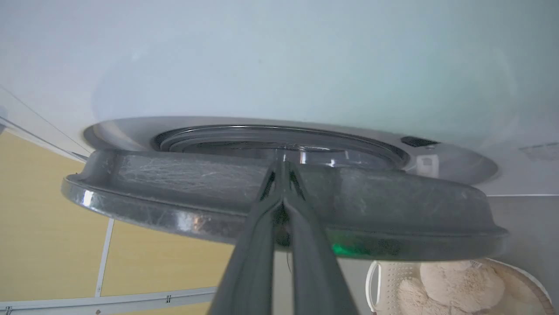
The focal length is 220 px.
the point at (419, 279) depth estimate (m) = 0.49
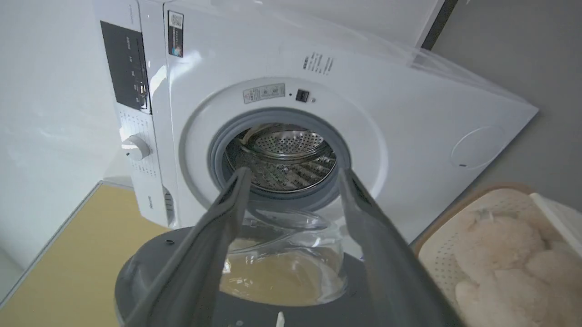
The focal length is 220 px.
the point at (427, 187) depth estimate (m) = 0.54
